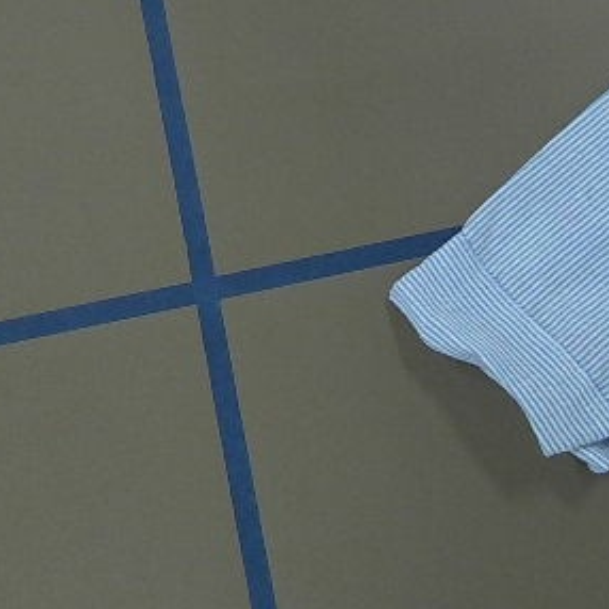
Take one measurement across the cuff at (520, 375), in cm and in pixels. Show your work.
Real span ≈ 10.0 cm
Edge pixels: (422, 263), (584, 447)
Span in the image = √((584 − 422)² + (447 − 263)²) = 245 px
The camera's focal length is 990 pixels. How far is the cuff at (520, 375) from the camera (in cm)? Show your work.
Depth = focal length × real span ÷ span in the image = 990 × 10.0 ÷ 245 = 40.4 cm
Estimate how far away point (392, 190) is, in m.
0.429
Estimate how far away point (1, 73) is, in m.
0.430
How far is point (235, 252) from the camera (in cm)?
42.2
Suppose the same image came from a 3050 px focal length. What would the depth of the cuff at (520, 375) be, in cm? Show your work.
Depth = focal length × real span ÷ span in the image = 3050 × 10.0 ÷ 245 = 124.5 cm
